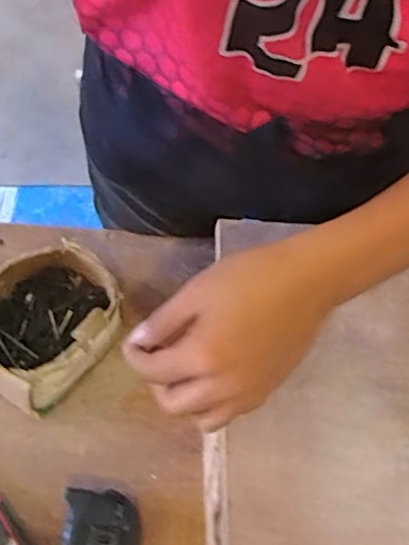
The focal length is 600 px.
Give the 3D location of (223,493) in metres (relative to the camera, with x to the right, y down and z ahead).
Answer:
(0.014, 0.166, 0.457)

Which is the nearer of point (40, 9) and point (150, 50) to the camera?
point (150, 50)

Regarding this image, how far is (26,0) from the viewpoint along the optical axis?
111.6 centimetres

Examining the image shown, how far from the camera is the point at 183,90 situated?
39.5 centimetres

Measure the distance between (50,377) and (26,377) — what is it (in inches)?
0.80

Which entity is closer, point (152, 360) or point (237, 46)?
point (237, 46)

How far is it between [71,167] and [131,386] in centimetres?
99.5

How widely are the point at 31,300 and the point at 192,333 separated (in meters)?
0.239

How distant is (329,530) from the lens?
0.439 metres

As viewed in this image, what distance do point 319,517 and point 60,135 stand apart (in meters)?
1.170

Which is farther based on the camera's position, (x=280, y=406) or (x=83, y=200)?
(x=83, y=200)

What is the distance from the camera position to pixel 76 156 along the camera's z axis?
1449 millimetres

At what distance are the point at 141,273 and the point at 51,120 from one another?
89.0 cm

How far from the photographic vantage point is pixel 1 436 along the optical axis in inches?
21.26

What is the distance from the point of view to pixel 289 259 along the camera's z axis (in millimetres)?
375

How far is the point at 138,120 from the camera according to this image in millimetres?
469

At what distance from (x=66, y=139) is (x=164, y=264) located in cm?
90.3

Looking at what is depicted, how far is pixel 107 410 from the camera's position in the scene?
0.563 meters

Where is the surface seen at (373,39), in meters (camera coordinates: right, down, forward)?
(0.089, -0.124, 0.323)

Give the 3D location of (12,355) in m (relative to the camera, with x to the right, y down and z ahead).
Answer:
(-0.177, 0.076, 0.540)

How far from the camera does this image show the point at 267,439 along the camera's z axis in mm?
463

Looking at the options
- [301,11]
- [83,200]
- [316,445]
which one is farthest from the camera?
[83,200]

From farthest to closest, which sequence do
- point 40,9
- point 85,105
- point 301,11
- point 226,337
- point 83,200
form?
point 83,200
point 40,9
point 85,105
point 226,337
point 301,11
